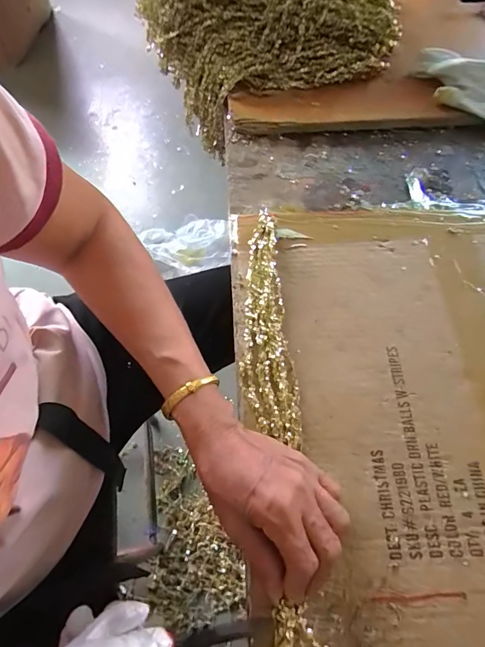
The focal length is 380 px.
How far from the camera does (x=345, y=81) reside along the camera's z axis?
50.1 cm

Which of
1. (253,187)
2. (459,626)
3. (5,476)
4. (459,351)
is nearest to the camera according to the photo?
(5,476)

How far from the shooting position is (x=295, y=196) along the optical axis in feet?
1.459

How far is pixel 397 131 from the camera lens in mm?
487

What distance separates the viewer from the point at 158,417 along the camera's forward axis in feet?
2.903

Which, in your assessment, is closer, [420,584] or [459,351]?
[420,584]

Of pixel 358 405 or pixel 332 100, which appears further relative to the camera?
pixel 332 100

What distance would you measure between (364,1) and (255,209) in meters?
0.311

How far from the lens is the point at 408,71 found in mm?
511

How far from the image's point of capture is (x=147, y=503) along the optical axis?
80.9 cm

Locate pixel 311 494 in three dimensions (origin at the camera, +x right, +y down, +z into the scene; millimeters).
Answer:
(49, 120, 267)

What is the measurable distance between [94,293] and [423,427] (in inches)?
11.89

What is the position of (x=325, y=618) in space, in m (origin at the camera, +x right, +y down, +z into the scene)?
(0.060, 0.212, 0.272)

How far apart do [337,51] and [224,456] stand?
512 millimetres

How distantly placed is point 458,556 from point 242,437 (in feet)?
0.607

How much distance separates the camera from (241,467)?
26.7cm

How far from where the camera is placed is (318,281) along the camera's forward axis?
39.0 cm

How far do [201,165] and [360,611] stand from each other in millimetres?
1263

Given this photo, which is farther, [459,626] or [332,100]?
[332,100]

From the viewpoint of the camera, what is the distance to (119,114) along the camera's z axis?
4.370 feet

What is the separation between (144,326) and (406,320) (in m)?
0.245

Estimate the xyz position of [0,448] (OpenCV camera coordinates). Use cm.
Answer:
(-15.4, 7.9, 24.0)

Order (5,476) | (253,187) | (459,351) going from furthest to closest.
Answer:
(253,187) > (459,351) > (5,476)
